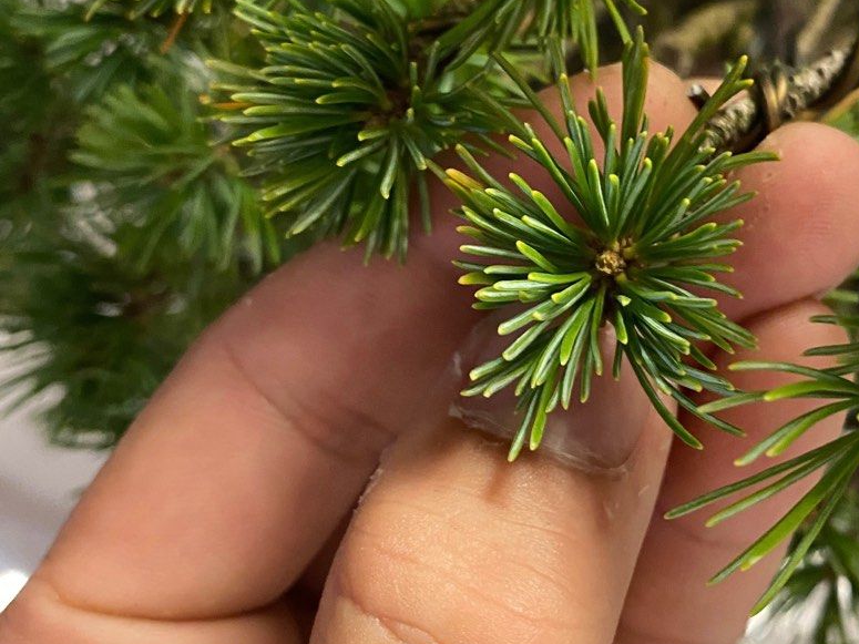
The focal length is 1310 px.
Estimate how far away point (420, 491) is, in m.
0.108
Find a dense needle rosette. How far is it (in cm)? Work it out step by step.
Location: (606, 257)
Endpoints: (534, 447), (642, 41)
Span in pixels = √((642 − 534)² + (447 − 41)²) = 420 px
Actual span ≈ 3.0 cm
Depth = focal length × actual span ÷ span in pixels = 1310 × 3.0 ÷ 420 = 9.4 cm
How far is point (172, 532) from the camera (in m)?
0.125
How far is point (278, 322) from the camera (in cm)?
12.2
